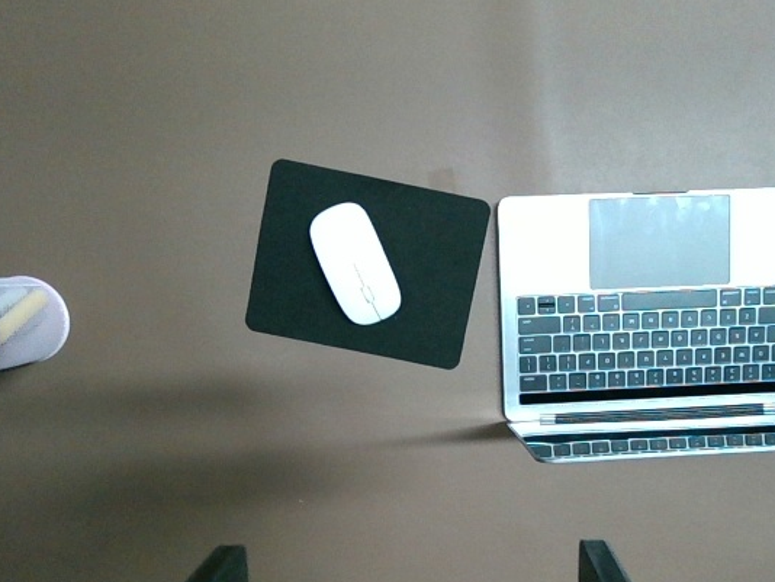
Where should a robot be, left or right of the keyboard located at (684, 343), to push it away from the side edge of the picture it's nearest? right
If I pad the canvas so the silver-grey laptop located at (658, 311) ends up centred, which side needs no padding, left or right? left
Panning which way, left or right, would bring the silver-grey laptop located at (658, 311) through the centre of the view before it exits? right
